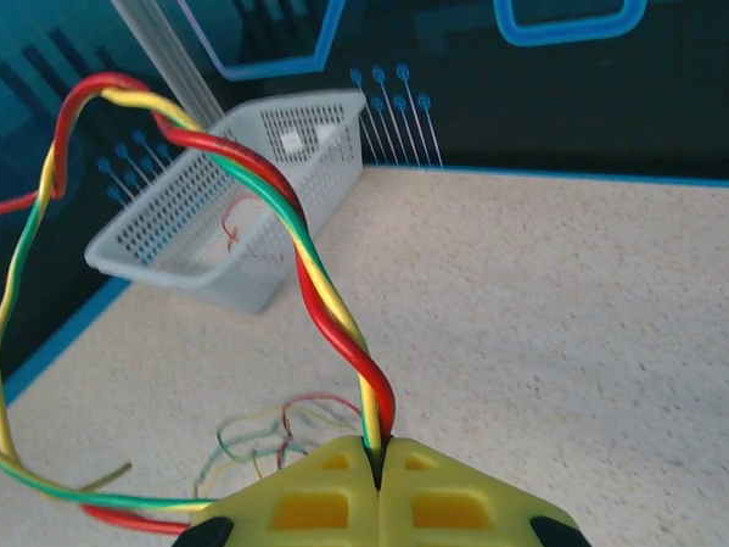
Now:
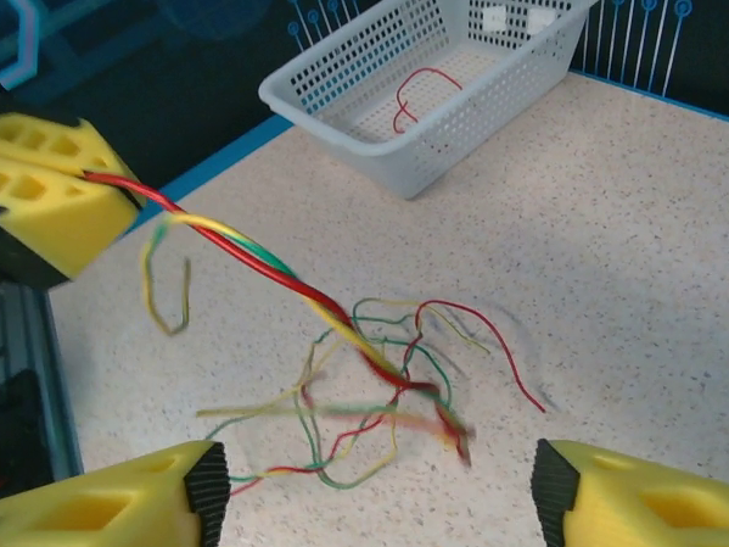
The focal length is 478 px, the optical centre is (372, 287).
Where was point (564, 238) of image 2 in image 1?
[396, 304]
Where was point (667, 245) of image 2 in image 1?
[477, 283]
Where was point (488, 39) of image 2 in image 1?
[293, 159]
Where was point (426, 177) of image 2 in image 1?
[265, 289]
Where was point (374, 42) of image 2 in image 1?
[191, 186]
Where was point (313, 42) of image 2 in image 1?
[136, 199]
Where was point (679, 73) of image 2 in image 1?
[447, 146]
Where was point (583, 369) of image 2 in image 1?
[442, 413]
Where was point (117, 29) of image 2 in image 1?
out of view
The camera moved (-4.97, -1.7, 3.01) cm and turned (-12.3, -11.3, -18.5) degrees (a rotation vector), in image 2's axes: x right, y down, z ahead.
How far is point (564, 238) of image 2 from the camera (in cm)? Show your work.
Match in image 1: (396, 304)
Lens distortion: small
With the camera's turn undone = (396, 304) rotated by (12.3, 11.3, 18.5) degrees = (502, 224)
Shift in x = 502 - 564 = -62 px
Pixels from centre = 502 - 372 = 130 px
Depth = (focal length · move right - pixels from centre · move ahead) / shift = (478 · (-4.97) - 130 · 3.01) / (-62) = (-2375.66 - 391.3) / (-62) = -2766.96 / (-62) = 44.6 cm
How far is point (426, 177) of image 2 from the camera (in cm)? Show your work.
Match in image 1: (265, 289)
Lens distortion: small
With the camera's turn undone = (265, 289) rotated by (12.3, 11.3, 18.5) degrees = (380, 168)
Shift in x = 380 - 426 = -46 px
Pixels from centre = 380 - 372 = 8 px
Depth = (focal length · move right - pixels from centre · move ahead) / shift = (478 · (-4.97) - 8 · 3.01) / (-46) = (-2375.66 - 24.08) / (-46) = -2399.74 / (-46) = 52.2 cm
